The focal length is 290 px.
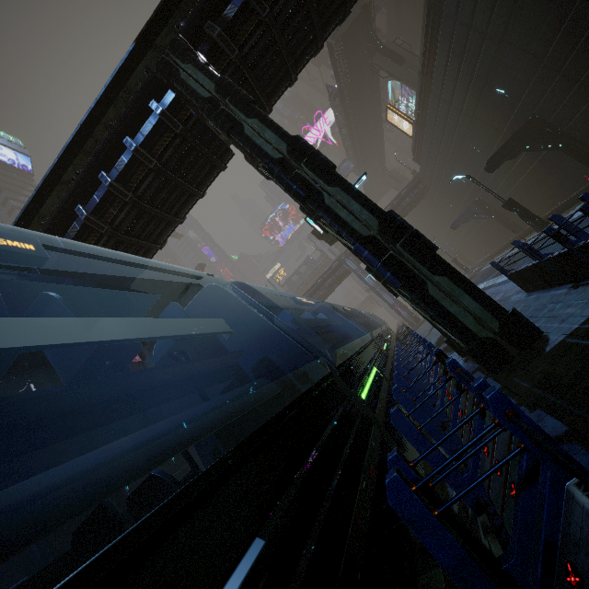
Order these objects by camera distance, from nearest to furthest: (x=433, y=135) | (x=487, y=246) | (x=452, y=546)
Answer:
(x=452, y=546) → (x=433, y=135) → (x=487, y=246)

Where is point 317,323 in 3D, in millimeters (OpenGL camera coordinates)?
(647, -799, -8117)

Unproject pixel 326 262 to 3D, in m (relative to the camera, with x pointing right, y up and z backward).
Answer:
(6.82, 6.82, -63.22)

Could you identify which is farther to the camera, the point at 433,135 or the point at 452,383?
the point at 433,135

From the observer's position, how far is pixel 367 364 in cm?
746

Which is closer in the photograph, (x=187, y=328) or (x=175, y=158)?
(x=187, y=328)

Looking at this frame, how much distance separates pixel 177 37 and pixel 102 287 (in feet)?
29.5

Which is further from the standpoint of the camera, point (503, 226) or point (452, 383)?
point (503, 226)

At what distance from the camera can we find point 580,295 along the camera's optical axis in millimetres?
5539

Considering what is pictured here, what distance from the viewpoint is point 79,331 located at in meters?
2.06

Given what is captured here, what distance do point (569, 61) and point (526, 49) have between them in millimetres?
2165

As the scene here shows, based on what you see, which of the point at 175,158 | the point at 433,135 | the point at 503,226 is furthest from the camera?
the point at 503,226

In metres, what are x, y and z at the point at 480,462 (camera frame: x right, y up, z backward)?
(1.90, -1.71, -3.00)

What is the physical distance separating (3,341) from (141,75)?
10359 mm

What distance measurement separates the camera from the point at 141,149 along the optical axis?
881cm

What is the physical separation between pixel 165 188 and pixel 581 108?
66.4 ft

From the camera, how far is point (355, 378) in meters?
5.58

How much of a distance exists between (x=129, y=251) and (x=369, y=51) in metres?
32.9

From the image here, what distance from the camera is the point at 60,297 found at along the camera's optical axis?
2.58 metres

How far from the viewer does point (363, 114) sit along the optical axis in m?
38.2

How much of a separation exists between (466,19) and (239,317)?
20.6 m

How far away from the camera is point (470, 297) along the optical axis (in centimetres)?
565

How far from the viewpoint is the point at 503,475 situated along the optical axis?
242cm
